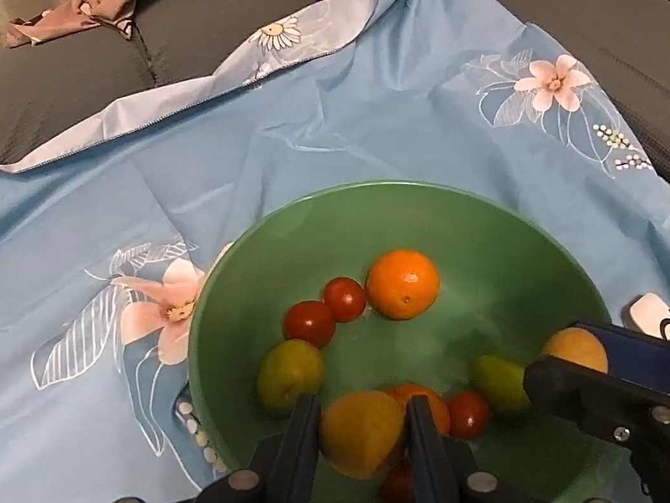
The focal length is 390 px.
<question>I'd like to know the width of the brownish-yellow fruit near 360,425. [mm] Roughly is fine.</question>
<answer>22</answer>
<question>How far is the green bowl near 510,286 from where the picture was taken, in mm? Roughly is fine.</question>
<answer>242</answer>
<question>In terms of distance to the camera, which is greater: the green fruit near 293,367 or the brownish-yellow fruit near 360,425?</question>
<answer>green fruit</answer>
